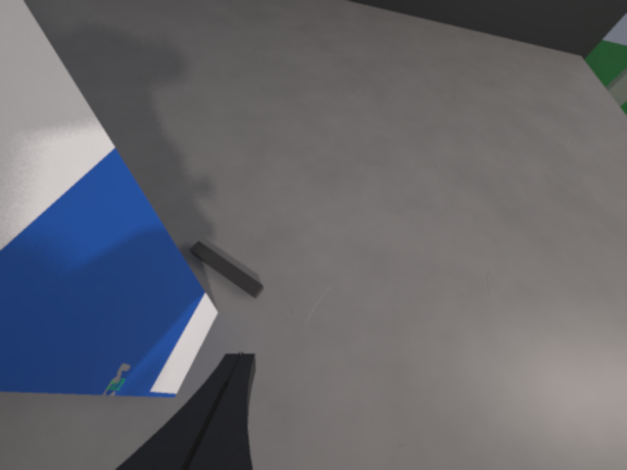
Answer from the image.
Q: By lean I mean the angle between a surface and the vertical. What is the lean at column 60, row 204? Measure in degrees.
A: 0
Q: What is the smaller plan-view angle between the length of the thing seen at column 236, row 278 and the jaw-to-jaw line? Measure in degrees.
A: 33
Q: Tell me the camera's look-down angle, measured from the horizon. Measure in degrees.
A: 57
